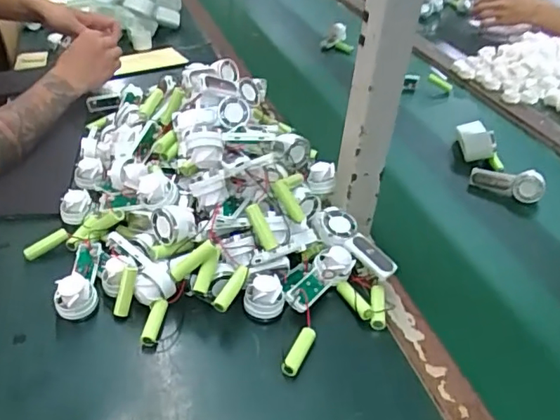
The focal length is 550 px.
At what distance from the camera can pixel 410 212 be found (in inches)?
27.99

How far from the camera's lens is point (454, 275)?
68.1 centimetres

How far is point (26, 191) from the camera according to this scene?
0.69 meters

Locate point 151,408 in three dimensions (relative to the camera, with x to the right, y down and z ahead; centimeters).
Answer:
(-11.0, 17.0, 46.1)

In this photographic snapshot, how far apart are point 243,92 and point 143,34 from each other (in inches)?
25.25

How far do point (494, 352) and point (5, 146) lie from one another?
67.3 centimetres

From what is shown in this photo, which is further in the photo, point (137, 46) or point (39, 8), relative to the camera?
point (137, 46)

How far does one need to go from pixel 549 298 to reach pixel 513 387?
11.1 centimetres

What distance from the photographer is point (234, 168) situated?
1.852 feet

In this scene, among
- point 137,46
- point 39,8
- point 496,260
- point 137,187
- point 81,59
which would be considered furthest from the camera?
point 137,46

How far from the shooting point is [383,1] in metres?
0.50

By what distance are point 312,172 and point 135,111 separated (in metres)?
0.27

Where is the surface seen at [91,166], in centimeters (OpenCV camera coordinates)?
(-25.6, -6.0, 72.8)

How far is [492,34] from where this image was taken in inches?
52.80

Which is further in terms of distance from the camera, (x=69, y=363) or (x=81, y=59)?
(x=81, y=59)

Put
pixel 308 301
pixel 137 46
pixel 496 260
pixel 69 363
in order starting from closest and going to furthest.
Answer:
pixel 69 363 → pixel 308 301 → pixel 496 260 → pixel 137 46

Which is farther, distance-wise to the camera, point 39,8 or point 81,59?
point 39,8

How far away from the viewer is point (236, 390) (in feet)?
1.58

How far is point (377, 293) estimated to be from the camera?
22.83 inches

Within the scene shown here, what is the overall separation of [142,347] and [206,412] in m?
0.10

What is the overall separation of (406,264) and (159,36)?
0.84m

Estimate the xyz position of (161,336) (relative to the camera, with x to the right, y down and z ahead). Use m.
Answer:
(-0.115, 0.123, 0.524)

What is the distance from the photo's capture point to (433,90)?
3.458ft
